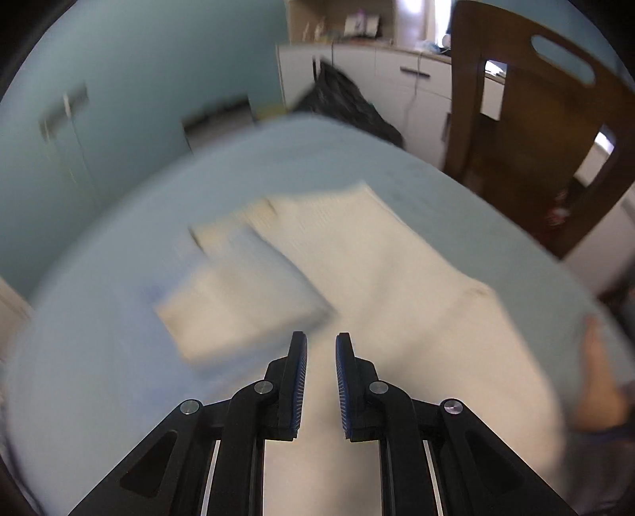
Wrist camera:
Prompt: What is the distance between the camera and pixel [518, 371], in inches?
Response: ~8.1 in

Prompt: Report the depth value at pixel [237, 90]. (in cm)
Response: ~110.9 cm

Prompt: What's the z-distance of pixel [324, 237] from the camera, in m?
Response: ~0.340 m

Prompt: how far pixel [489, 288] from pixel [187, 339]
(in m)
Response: ~0.396 m

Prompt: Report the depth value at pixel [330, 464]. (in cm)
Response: ~19.2 cm

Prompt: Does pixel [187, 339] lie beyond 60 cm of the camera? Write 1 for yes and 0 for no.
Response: 0

